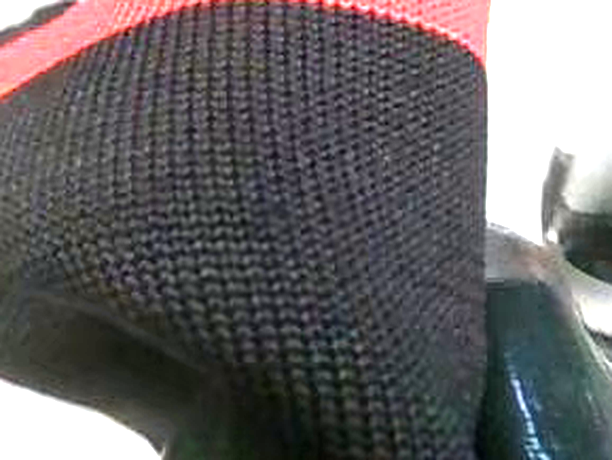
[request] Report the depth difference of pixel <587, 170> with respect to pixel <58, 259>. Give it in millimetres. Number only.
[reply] 376
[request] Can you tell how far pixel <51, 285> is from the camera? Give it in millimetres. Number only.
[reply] 62
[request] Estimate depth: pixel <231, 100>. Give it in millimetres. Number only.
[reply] 61
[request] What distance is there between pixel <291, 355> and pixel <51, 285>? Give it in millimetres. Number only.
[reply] 19
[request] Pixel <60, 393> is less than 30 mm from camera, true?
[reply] no
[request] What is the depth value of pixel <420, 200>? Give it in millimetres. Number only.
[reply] 62
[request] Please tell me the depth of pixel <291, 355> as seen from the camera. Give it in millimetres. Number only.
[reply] 56
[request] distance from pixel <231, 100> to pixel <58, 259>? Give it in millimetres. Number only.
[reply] 16
